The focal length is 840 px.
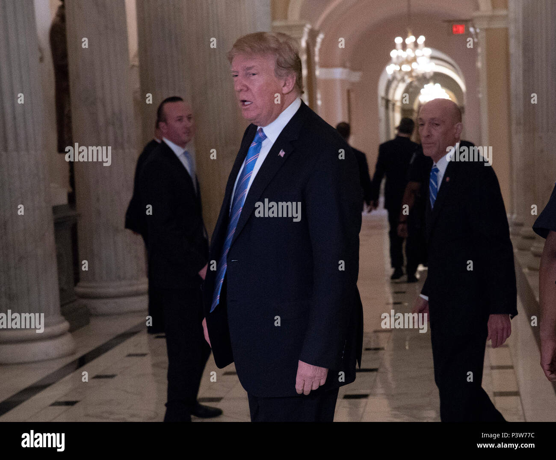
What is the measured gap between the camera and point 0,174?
21.6ft

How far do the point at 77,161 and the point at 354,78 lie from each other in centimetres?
2319

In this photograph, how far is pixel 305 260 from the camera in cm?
282

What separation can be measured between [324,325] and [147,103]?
7293mm

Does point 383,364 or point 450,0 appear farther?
point 450,0

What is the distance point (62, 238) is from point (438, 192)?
5634 mm

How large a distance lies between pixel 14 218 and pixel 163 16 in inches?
156

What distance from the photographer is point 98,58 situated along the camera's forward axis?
870cm

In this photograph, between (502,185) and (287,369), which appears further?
(502,185)

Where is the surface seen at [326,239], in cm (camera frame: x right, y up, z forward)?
(15, -3, 272)

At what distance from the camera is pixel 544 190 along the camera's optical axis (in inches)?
348

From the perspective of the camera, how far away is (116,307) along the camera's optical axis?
355 inches

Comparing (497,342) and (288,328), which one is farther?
(497,342)

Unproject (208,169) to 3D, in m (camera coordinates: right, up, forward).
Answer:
(-0.93, 0.81, 11.23)

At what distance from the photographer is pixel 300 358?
2725mm

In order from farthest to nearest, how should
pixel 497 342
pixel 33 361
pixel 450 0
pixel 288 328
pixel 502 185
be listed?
pixel 450 0 > pixel 502 185 > pixel 33 361 > pixel 497 342 > pixel 288 328

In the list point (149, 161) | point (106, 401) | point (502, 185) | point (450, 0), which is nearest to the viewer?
point (149, 161)

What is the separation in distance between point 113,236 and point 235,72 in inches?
250

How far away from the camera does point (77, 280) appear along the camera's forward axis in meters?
10.1

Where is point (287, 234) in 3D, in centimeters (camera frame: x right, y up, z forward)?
(3, -2, 281)

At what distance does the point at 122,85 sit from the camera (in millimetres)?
8883

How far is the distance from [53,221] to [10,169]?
1.33 meters

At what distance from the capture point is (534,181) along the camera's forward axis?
9.79 metres
